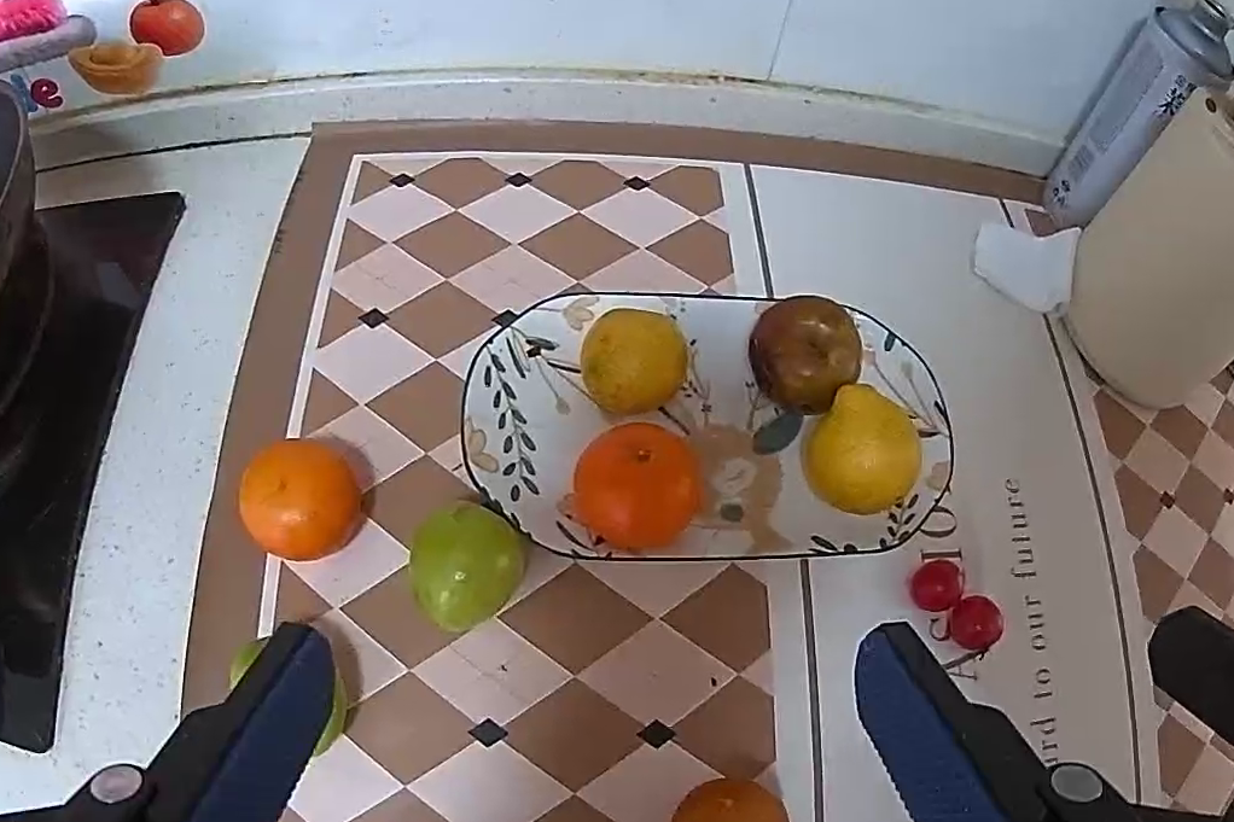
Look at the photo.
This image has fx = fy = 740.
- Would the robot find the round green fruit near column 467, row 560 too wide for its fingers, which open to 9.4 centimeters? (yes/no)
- No.
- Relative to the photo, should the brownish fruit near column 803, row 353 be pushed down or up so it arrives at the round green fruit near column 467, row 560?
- Down.
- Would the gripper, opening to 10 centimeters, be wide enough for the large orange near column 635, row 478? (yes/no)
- Yes.
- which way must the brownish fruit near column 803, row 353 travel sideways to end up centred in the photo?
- Left.
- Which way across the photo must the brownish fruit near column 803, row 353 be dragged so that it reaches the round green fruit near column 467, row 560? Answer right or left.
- Left.
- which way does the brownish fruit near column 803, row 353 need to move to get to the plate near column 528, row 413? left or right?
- Left.
